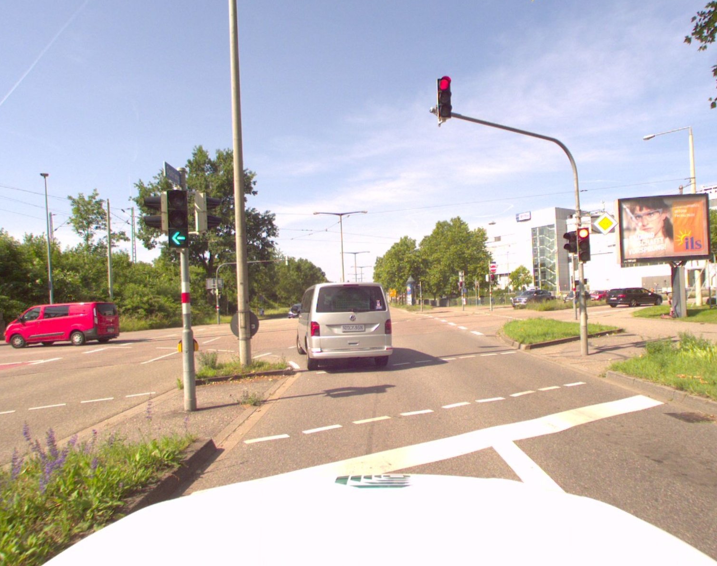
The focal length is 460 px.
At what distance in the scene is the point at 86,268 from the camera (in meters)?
38.9

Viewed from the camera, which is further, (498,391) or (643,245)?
(643,245)

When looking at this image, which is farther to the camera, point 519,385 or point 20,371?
point 20,371

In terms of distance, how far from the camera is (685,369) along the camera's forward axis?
7.47 m

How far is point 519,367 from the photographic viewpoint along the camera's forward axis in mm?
10179

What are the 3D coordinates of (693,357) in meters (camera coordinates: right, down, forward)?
(5.92, 1.31, 8.03)

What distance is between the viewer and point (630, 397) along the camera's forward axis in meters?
6.80

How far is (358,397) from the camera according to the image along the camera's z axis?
730 centimetres

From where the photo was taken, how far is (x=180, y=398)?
25.7 feet

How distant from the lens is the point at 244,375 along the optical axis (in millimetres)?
9313

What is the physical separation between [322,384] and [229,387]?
5.68 feet

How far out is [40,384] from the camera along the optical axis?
10465mm

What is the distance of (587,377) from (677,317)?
46.4 ft

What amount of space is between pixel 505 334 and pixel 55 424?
44.7 feet

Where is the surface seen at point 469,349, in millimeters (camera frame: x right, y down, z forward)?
(3323, 1962, 13753)

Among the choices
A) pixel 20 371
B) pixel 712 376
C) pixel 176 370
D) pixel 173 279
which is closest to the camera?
pixel 712 376

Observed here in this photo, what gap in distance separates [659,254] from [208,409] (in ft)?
66.6

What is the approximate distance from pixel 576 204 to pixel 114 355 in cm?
1524

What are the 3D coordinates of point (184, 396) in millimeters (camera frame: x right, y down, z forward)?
(-2986, 1937, 7943)

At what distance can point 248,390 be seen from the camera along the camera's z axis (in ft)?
24.2

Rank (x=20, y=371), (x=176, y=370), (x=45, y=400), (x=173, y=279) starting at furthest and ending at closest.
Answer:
(x=173, y=279), (x=20, y=371), (x=176, y=370), (x=45, y=400)

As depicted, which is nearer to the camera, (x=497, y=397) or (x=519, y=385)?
(x=497, y=397)

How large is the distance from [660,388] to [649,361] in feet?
5.15
